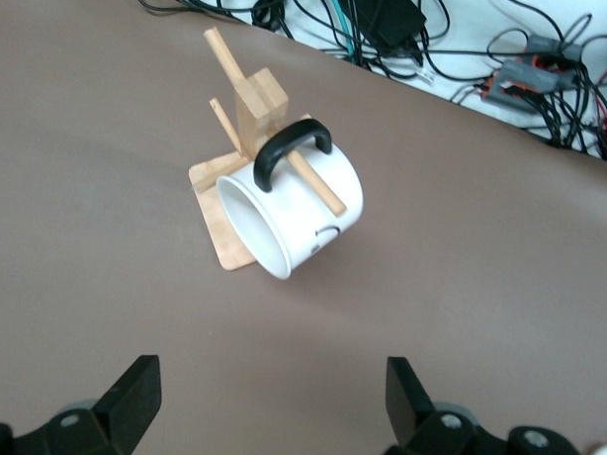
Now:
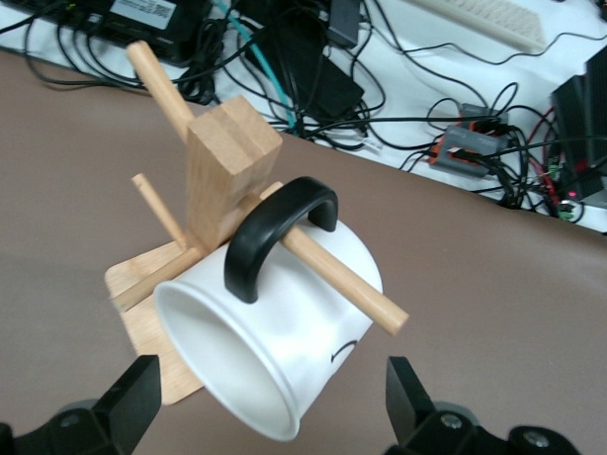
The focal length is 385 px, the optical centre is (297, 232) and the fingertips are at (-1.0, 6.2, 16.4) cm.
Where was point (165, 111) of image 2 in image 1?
[224, 70]
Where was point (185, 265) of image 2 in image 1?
[237, 167]
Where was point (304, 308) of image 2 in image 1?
[300, 199]
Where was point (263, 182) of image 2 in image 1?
[281, 120]
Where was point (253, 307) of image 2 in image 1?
[268, 195]
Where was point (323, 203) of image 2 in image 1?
[319, 136]
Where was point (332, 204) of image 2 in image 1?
[326, 137]
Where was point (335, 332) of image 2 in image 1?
[320, 218]
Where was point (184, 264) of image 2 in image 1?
[237, 166]
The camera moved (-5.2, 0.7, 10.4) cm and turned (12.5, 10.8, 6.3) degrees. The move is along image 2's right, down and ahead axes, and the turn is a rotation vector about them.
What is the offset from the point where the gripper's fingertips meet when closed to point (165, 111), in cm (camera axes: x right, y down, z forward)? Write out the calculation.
In image 1: (224, 70)
Lens distortion: small
With the camera's turn undone = (224, 70) rotated by (-12.5, -10.8, -6.3) degrees = (139, 168)
Parallax in y = 168 − 111 = 57 px
Pixels from centre = 168 − 232 = -64 px
Depth = (focal length × move down − pixels from centre × move ahead) / parallax = (385 × 0.7 − (-64) × 10.4) / 57 = (269.5 − (-665.6)) / 57 = 935.1 / 57 = 16.4 cm
Right of the camera = (x − centre x) × depth / focal length = (165 − 297) × 16.4 / 385 = -5.6 cm
Down from the camera = (y − centre y) × depth / focal length = (111 − 232) × 16.4 / 385 = -5.2 cm
From the fingertips = (right, down, depth) − fingertips = (-5.6, -5.2, 16.4) − (-1.0, 6.2, 16.4) = (-4.6, -11.4, 0.0) cm
Between the fingers? no
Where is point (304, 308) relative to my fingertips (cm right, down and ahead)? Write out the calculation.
In image 1: (300, 199)
Lens distortion: small
With the camera's turn undone = (300, 199) rotated by (-12.5, -10.8, -6.3) degrees = (227, 288)
Parallax in x = 227 − 304 = -77 px
Pixels from centre = 227 − 297 = -70 px
Depth = (focal length × move right − pixels from centre × move ahead) / parallax = (385 × (-5.2) − (-70) × 10.4) / (-77) = (-2002 − (-728)) / (-77) = -1274 / (-77) = 16.5 cm
Right of the camera = (x − centre x) × depth / focal length = (304 − 297) × 16.5 / 385 = 0.3 cm
Down from the camera = (y − centre y) × depth / focal length = (308 − 232) × 16.5 / 385 = 3.3 cm
From the fingertips = (right, down, depth) − fingertips = (0.3, 3.3, 16.5) − (-1.0, 6.2, 16.4) = (1.3, -2.9, 0.1) cm
Between the fingers? no
